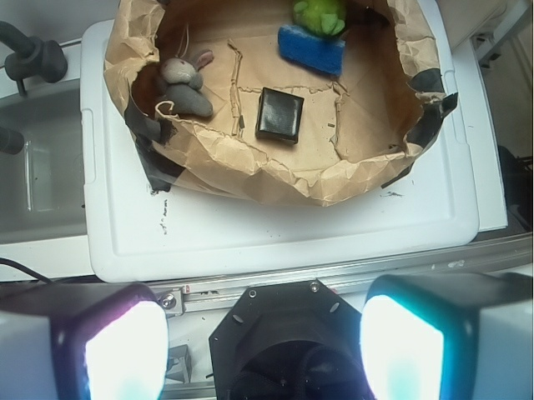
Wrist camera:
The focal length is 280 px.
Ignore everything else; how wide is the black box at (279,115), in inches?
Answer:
Best guess: 1.7 in.
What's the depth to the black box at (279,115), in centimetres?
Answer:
It's 27.0 cm away.
